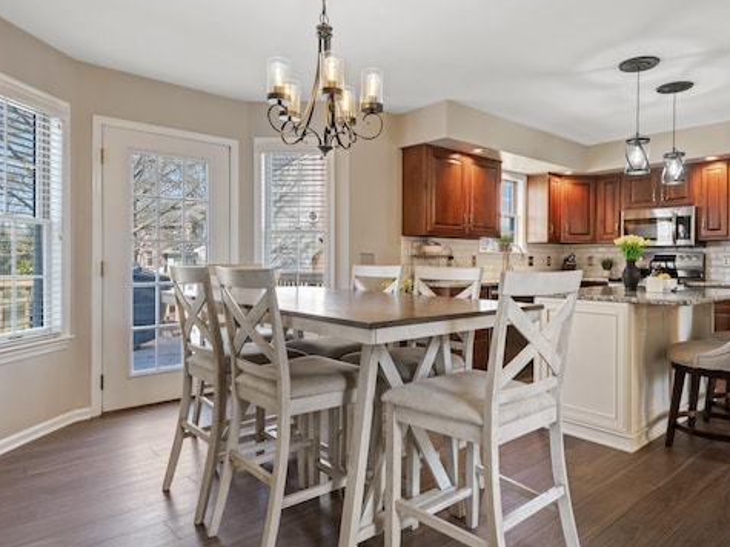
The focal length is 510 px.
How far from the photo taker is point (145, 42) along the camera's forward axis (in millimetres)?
3257

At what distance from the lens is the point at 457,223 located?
188 inches

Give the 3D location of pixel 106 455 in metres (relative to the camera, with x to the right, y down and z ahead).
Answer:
(-1.44, 1.02, 3.00)

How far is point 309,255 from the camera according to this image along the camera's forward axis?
4.43 meters

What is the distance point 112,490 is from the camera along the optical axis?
254 cm

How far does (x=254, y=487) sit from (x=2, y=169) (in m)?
2.34

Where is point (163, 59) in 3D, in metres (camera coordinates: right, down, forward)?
(-1.35, -1.45, 3.52)

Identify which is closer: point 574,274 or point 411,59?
point 574,274

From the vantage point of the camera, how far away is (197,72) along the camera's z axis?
375cm

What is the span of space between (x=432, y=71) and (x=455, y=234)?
1.64 m

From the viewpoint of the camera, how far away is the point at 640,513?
2.14 metres

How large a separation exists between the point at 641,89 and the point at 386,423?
3.53 meters

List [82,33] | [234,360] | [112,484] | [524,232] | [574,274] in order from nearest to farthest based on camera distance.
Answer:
[574,274]
[234,360]
[112,484]
[82,33]
[524,232]

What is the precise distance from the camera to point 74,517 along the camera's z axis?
7.51 ft

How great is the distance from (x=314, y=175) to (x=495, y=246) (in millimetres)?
2313

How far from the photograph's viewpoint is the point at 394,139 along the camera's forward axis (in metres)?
4.64

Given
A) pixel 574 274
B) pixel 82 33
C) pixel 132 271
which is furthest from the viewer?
pixel 132 271

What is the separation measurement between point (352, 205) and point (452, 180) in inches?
41.1

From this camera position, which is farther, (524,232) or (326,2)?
(524,232)

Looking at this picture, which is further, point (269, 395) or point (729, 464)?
point (729, 464)

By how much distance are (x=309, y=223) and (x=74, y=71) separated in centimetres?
195

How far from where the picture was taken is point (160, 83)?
3.96 metres

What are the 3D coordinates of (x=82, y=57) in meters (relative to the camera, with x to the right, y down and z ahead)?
(-1.89, -1.46, 3.55)
